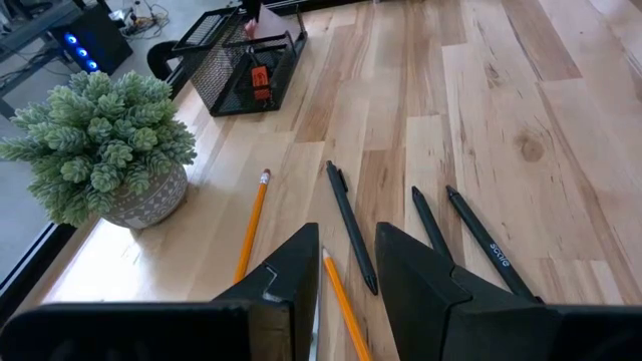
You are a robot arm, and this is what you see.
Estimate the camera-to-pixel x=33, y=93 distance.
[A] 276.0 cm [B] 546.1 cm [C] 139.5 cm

[A] 276.0 cm

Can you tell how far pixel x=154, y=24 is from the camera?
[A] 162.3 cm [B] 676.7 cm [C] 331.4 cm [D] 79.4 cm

[C] 331.4 cm

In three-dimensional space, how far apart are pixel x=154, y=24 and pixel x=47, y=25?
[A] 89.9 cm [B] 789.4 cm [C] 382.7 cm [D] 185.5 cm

[A] 89.9 cm

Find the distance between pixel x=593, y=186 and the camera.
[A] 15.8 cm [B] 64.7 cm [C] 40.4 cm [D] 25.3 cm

[D] 25.3 cm

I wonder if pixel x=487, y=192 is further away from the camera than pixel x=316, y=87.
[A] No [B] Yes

[A] No

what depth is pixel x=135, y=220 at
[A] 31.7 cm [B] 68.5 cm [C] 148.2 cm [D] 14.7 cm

[A] 31.7 cm

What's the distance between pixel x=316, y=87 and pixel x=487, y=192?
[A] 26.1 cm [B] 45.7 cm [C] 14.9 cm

[A] 26.1 cm

